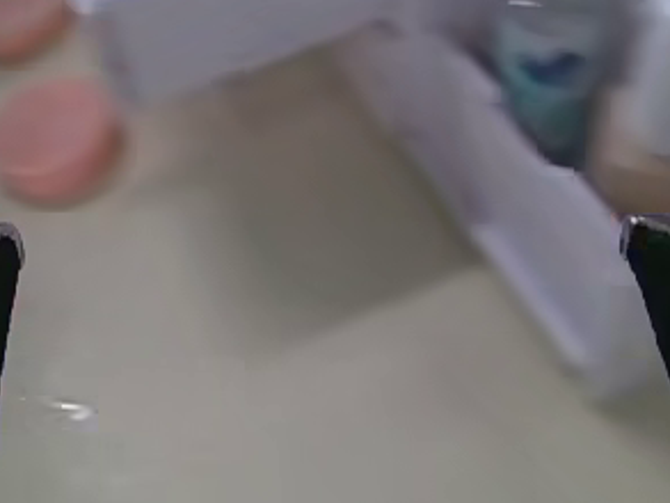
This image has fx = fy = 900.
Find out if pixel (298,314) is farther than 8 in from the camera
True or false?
true

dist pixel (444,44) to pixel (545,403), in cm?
11.7 cm

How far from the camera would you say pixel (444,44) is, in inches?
11.3 in

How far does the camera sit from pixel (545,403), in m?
0.290 m

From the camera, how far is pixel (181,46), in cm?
26.5 cm

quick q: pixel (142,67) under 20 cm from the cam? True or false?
false

